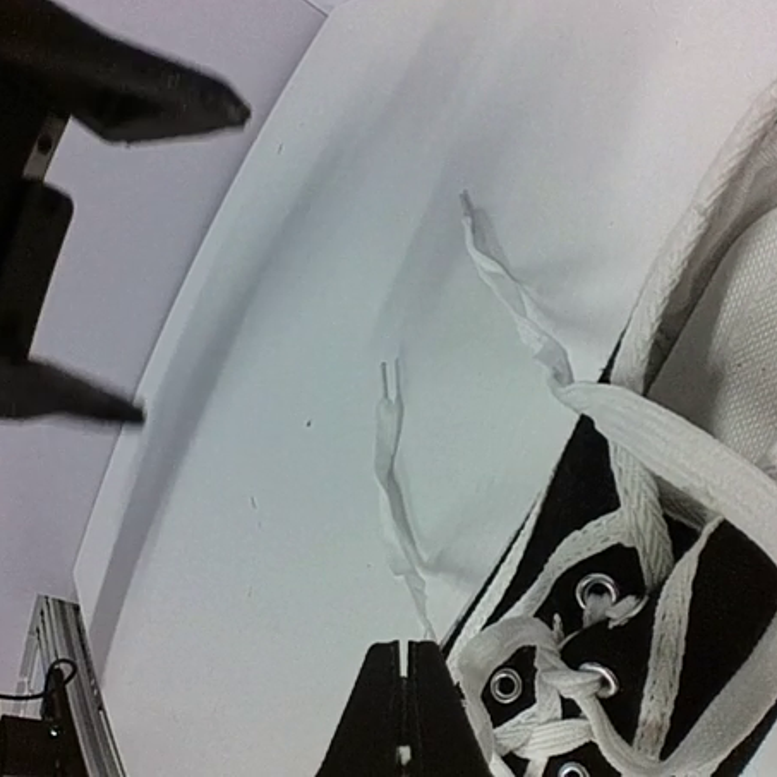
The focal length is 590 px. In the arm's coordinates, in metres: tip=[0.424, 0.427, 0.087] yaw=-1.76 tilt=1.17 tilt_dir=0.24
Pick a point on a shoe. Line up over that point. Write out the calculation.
Shoe: pixel (774, 412)
Spot straight below the gripper: (538, 663)
Offset right in the image ≈ 0.061 m
Offset up in the image ≈ 0.045 m
Image right, in the arm's axes = (cos(yaw), sin(yaw)) = (cos(-1.76), sin(-1.76)) = (-0.188, -0.982)
Image up, in the arm's axes = (-sin(yaw), cos(yaw)) = (0.982, -0.188)
Move = offset right · image right + offset up · image up = 0.061 · (-0.188, -0.982) + 0.045 · (0.982, -0.188) = (0.033, -0.068) m
Goal = tip + move = (0.424, 0.427) + (0.033, -0.068) = (0.457, 0.359) m
Length of the move = √(0.033² + (-0.068)²) = 0.076 m
Lined up to begin with (within 0.02 m)? 0.076 ≥ 0.02, so no
